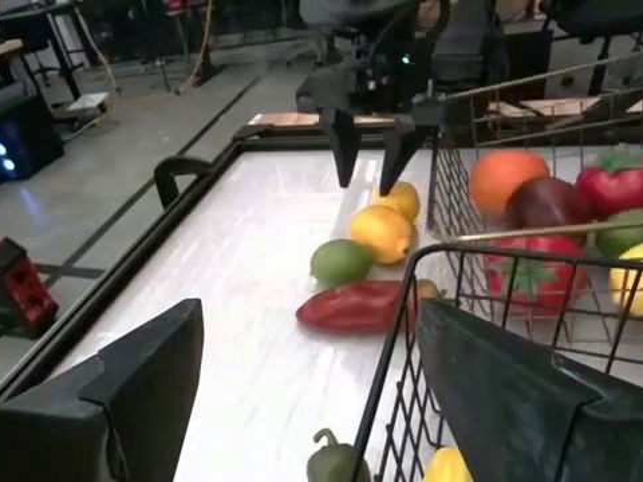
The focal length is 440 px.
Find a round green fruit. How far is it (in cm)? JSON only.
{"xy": [340, 261], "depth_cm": 41.4}
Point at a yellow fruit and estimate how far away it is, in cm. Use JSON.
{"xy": [379, 229], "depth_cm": 42.9}
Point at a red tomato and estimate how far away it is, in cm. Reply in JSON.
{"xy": [627, 182], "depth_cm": 33.8}
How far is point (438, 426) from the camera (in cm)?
29.7
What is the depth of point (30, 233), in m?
2.402
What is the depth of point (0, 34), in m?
3.208
